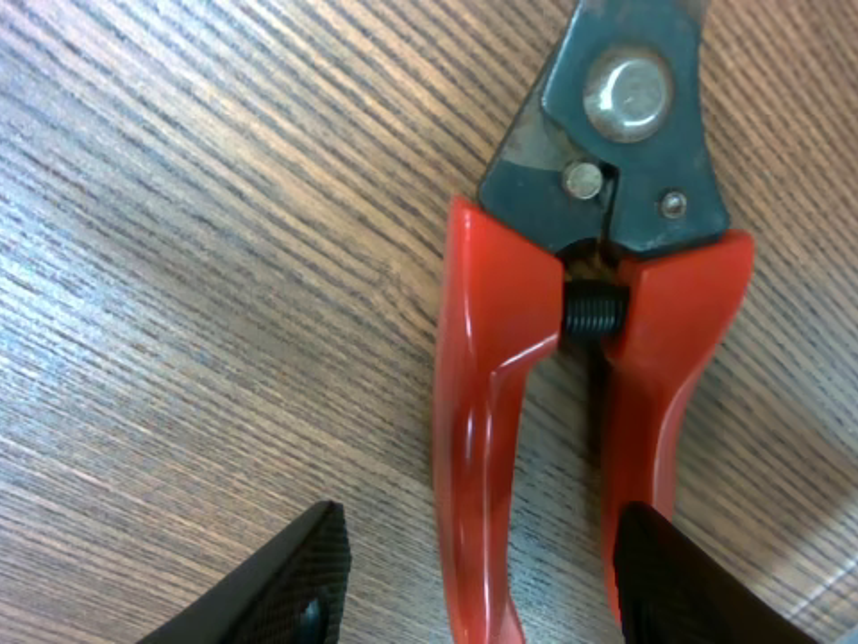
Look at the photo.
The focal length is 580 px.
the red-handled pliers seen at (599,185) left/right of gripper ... right
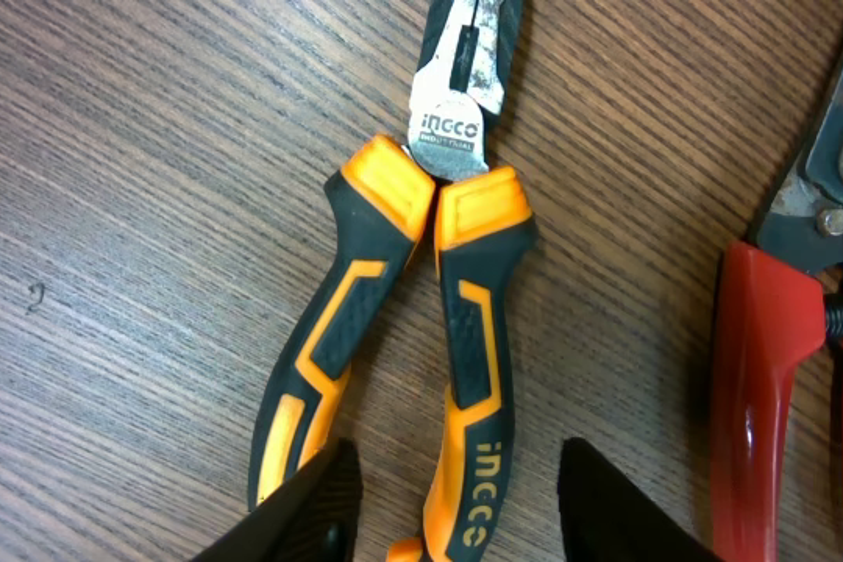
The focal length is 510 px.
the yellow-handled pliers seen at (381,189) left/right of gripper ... left
